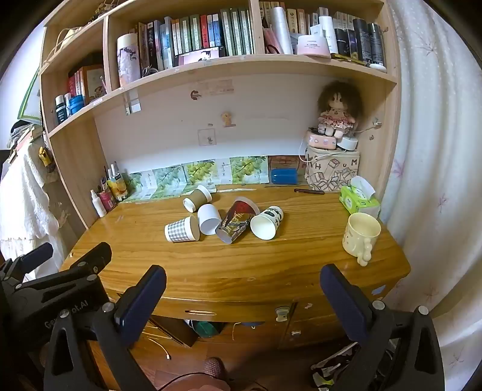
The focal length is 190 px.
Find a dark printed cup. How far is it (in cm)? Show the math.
Pixel: (236, 223)
Edge pixels: (221, 240), (251, 200)
Span in pixels = √((251 − 221)² + (240 − 200)²) = 50 px
Real span ≈ 13.3 cm
Distance = focal length × real span / span in pixels = 190 × 13.3 / 50 = 50.5 cm
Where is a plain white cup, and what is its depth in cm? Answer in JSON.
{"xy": [209, 219], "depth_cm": 50.6}
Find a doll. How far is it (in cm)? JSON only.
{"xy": [337, 119], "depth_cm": 52.6}
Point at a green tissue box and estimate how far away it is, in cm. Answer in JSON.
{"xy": [358, 198], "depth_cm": 49.5}
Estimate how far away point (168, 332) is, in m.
0.650
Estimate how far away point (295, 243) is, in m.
0.474
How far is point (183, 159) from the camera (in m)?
0.748
